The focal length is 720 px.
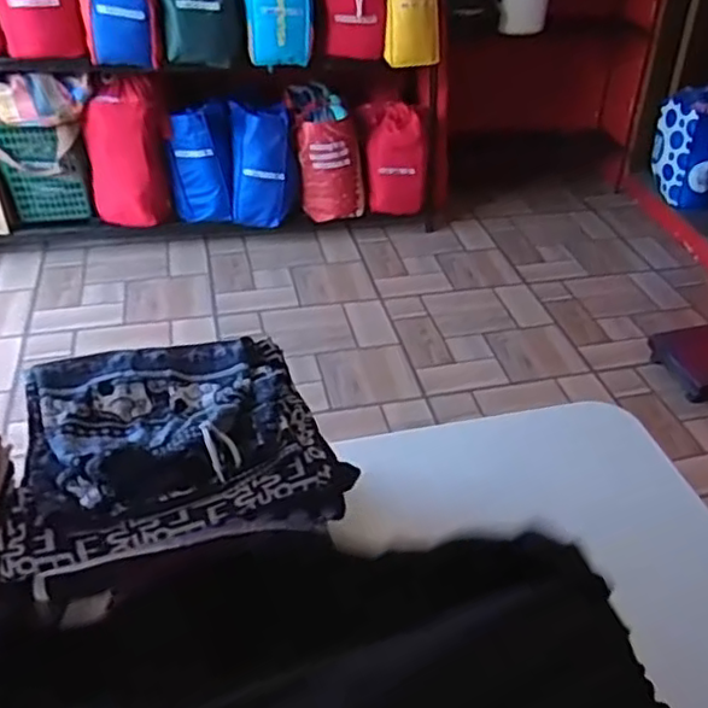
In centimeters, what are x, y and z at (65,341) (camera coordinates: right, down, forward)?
(-92.7, -3.3, 253.2)

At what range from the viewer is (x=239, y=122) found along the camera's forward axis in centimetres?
282.8

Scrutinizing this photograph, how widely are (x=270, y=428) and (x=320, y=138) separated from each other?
7.520 ft

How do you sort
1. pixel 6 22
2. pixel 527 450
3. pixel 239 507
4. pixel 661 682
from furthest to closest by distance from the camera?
1. pixel 6 22
2. pixel 527 450
3. pixel 661 682
4. pixel 239 507

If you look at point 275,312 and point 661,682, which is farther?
point 275,312

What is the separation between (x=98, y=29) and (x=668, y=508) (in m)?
2.40

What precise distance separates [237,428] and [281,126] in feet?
7.56

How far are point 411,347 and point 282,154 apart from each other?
3.090ft

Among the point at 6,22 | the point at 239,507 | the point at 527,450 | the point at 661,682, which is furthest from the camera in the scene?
the point at 6,22

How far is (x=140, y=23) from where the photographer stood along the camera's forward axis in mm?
2525

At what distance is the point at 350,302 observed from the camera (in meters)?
2.77

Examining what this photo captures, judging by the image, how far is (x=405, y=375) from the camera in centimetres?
233.2

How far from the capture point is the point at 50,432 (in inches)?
27.94

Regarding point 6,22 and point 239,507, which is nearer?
point 239,507

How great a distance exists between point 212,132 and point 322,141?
1.317ft

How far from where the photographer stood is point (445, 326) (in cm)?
256.5

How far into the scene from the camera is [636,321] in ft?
8.45

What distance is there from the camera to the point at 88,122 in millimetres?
2739

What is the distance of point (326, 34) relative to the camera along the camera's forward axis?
2.75 m

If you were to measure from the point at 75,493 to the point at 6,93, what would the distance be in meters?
2.36

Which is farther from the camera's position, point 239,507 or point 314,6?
point 314,6

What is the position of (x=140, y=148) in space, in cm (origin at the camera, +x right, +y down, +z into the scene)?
(-75.5, -74.4, 280.0)

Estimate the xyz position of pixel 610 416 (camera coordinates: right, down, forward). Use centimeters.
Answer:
(38.3, 9.3, 101.4)
